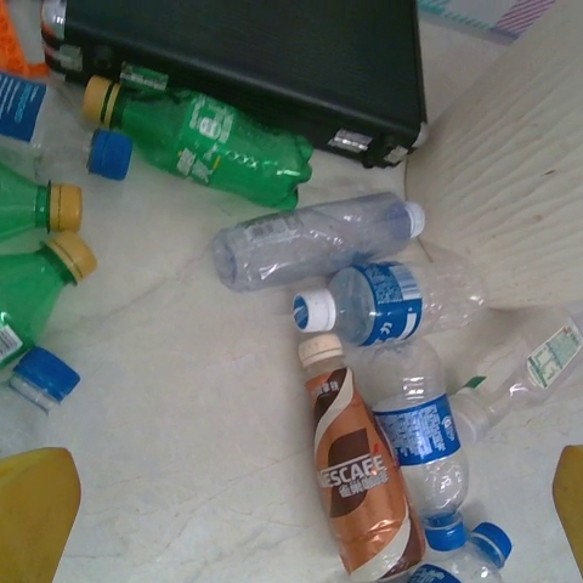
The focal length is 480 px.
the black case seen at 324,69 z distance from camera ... 14.8 in.
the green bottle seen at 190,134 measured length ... 6.2 in.
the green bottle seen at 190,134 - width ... 2.2 in.
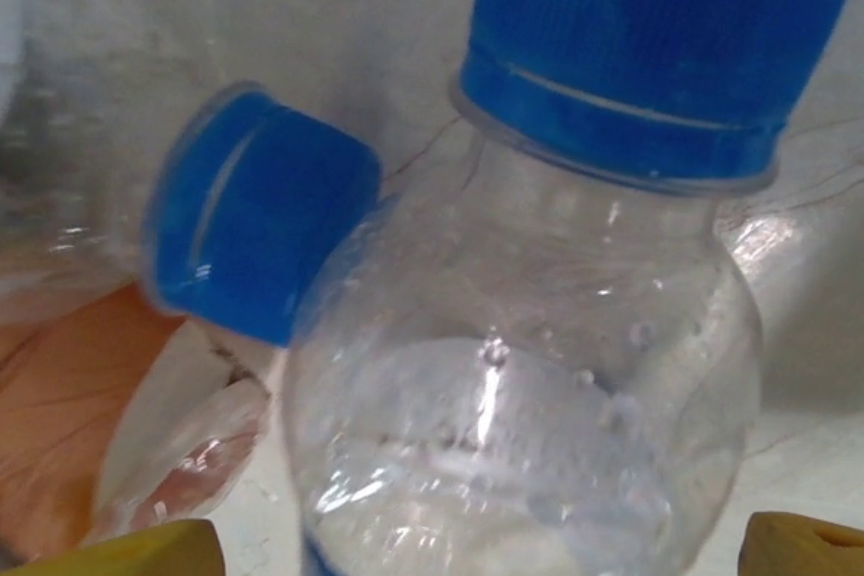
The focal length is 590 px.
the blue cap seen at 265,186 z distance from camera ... 2.6 in.
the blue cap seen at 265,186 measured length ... 1.1 in.
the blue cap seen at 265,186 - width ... 0.8 in.
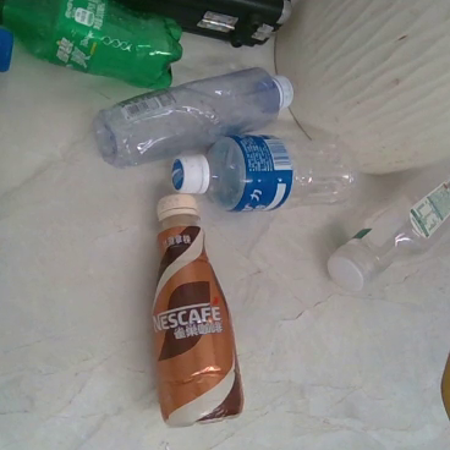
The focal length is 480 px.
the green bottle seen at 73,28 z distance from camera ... 13.7 in.
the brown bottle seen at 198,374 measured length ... 6.4 in.
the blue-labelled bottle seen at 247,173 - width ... 2.3 in.
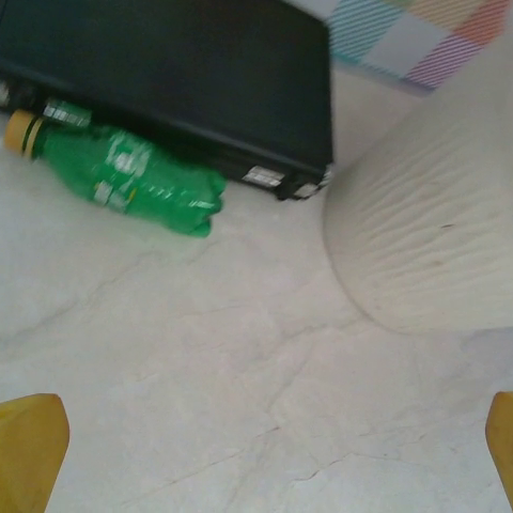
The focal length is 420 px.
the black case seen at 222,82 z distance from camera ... 14.3 in.
